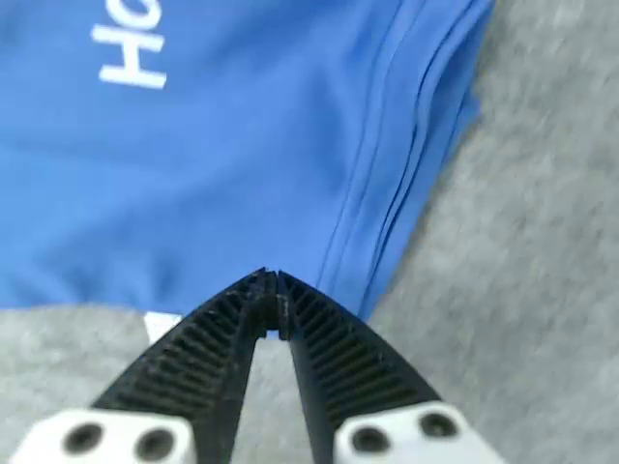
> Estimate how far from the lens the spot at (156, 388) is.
Around 0.087 m.
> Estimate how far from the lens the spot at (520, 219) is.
Around 0.176 m.
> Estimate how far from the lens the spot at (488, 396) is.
Around 0.220 m.
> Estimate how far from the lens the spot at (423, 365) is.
Around 0.213 m.
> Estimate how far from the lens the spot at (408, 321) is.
Around 0.201 m.
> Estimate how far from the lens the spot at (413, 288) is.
Around 0.193 m.
